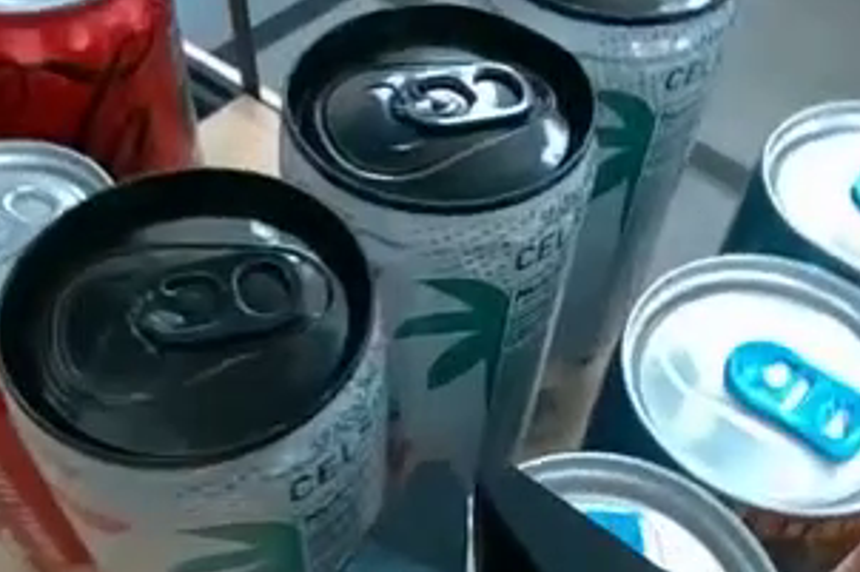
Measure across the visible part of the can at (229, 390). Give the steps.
Real span ≈ 5.3 cm
Edge pixels: (56, 494), (376, 303)
Span in pixels = sqrt((376 - 56)^2 + (494 - 303)^2) = 373 px
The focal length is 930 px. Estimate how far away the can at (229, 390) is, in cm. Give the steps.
Distance = focal length * real span / span in pixels = 930 * 5.3 / 373 = 13.2 cm
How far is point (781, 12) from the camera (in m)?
1.94
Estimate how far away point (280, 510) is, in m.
0.13
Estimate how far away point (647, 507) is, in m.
0.14
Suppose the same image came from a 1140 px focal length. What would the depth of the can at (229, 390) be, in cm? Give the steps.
Distance = focal length * real span / span in pixels = 1140 * 5.3 / 373 = 16.2 cm
